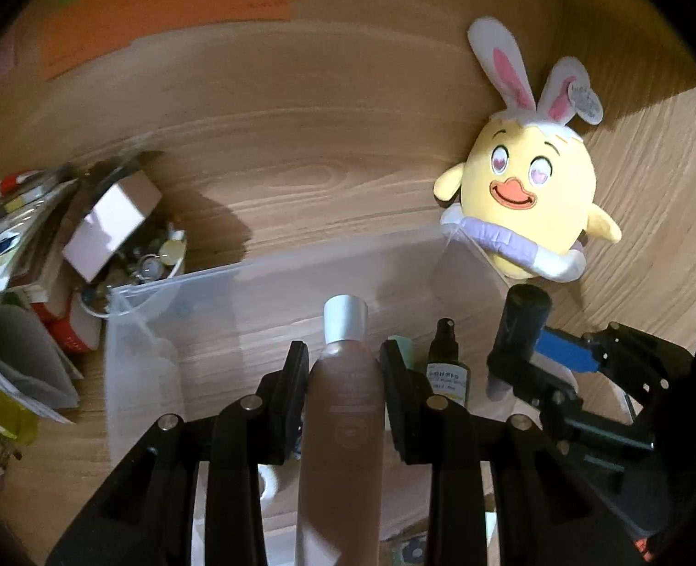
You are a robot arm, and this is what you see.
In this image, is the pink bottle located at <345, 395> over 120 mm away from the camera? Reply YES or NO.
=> NO
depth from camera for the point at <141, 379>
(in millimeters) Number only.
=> 127
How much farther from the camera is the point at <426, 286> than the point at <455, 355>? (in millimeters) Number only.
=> 87
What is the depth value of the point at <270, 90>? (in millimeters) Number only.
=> 179
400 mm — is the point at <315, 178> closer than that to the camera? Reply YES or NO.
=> YES
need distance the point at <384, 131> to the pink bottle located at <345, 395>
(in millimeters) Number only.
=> 245
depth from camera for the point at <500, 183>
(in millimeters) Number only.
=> 228
